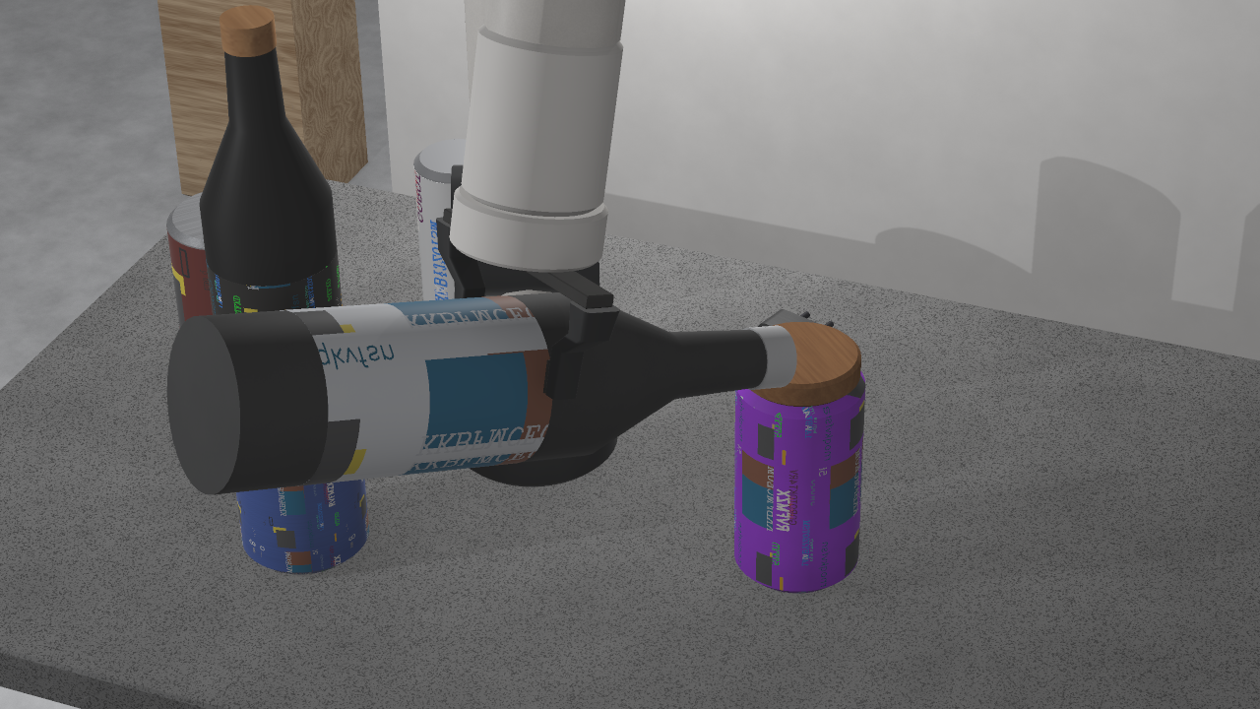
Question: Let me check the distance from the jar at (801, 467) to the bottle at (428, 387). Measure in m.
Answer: The distance of the jar at (801, 467) from the bottle at (428, 387) is about 0.37 metres.

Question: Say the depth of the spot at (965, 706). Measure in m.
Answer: Judging by eye, the spot at (965, 706) is 1.41 metres from the camera.

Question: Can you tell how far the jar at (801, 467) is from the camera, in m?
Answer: The jar at (801, 467) lies at roughly 1.44 metres from the camera.

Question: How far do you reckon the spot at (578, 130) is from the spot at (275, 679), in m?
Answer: A string stretched from the spot at (578, 130) to the spot at (275, 679) would measure 0.45 metres.

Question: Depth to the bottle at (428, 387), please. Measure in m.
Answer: The distance from the camera to the bottle at (428, 387) is 1.12 metres.

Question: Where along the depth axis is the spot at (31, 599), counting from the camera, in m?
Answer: Relative to the camera, the spot at (31, 599) sits at a depth of 1.50 metres.

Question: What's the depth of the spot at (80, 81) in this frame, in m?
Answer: The picture puts the spot at (80, 81) at a depth of 3.44 metres.

